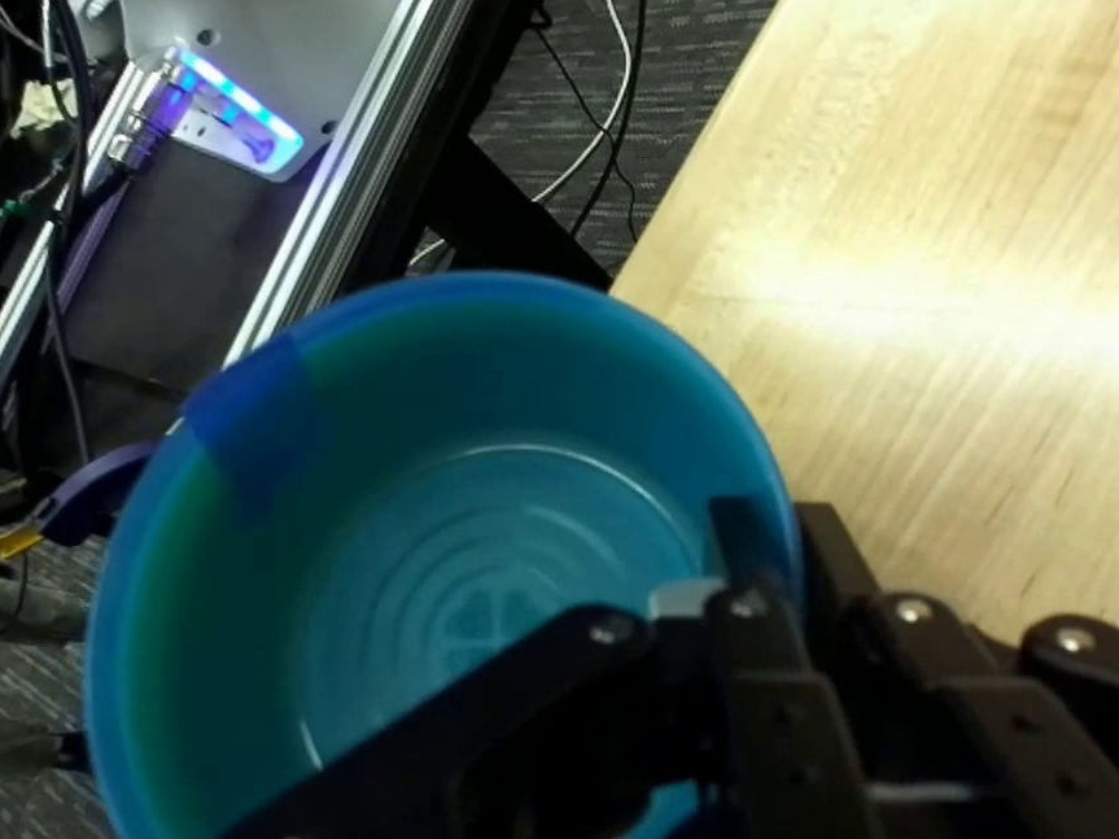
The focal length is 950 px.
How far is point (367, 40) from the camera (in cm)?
52.6
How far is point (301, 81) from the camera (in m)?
0.518
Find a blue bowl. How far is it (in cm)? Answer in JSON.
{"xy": [477, 555], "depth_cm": 19.6}
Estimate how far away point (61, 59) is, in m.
0.768
